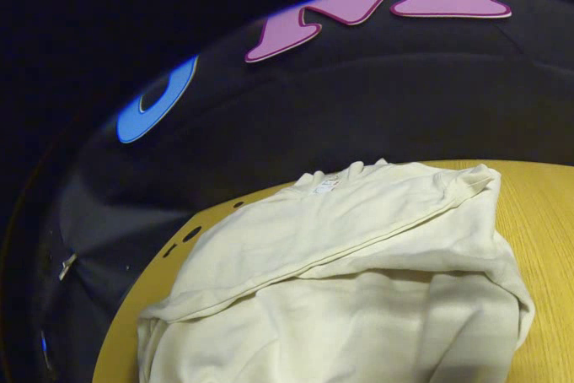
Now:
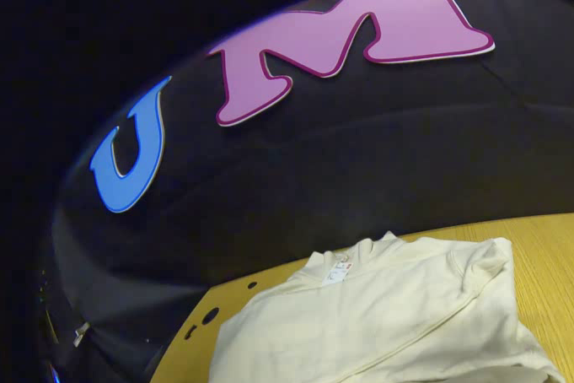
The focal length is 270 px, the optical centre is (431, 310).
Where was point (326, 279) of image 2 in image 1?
[311, 193]
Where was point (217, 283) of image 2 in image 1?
[205, 207]
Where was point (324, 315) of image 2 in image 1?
[301, 220]
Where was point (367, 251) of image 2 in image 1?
[356, 172]
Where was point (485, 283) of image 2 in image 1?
[467, 198]
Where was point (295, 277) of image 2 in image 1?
[281, 192]
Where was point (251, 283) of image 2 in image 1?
[237, 203]
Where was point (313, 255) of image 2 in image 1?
[304, 176]
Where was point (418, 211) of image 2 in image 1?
[414, 143]
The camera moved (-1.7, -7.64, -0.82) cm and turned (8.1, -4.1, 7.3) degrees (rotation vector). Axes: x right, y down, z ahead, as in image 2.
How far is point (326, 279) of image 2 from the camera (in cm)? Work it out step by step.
Match in image 1: (311, 193)
Lens distortion: too large to triangulate
Depth by eye ≈ 41.7 cm
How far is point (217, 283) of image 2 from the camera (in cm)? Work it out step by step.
Match in image 1: (205, 207)
Lens distortion: too large to triangulate
Depth by eye ≈ 55.3 cm
